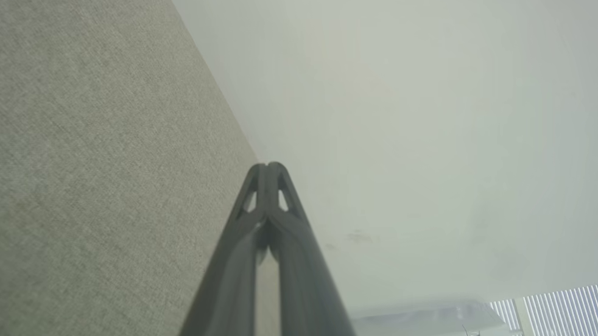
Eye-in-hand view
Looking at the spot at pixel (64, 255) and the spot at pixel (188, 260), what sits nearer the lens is the spot at pixel (64, 255).
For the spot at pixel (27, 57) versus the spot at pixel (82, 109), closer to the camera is the spot at pixel (27, 57).
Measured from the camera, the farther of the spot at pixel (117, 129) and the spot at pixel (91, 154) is the spot at pixel (117, 129).
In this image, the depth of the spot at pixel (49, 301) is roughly 135 millimeters.
